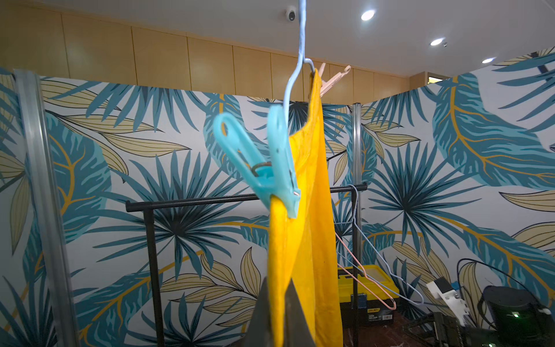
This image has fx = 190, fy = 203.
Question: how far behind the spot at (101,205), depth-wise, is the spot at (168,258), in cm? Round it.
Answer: 10cm.

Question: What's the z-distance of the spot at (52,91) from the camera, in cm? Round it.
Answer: 53cm.

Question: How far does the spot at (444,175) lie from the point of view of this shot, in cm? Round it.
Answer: 73cm.

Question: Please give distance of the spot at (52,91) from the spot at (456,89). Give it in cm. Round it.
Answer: 125cm.

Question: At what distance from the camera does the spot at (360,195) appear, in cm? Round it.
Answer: 109cm.

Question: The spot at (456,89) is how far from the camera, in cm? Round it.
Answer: 67cm.

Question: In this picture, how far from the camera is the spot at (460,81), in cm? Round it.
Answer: 66cm.

